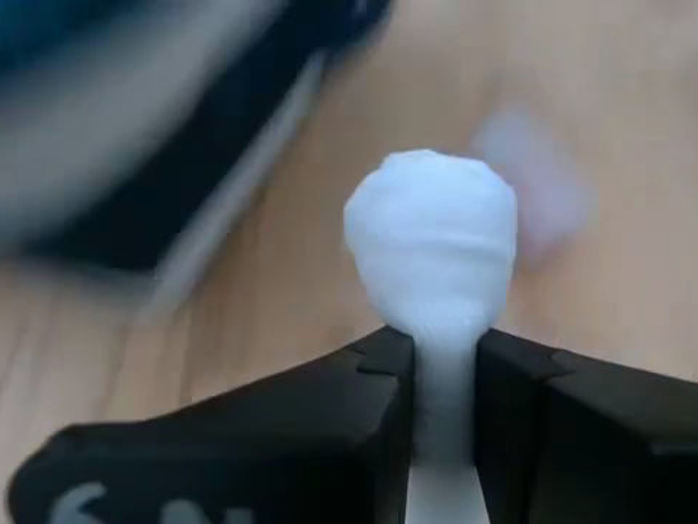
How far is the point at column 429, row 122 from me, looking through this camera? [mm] 236
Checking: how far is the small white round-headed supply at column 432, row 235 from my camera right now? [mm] 94
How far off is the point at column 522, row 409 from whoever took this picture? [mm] 63
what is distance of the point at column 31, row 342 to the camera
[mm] 195
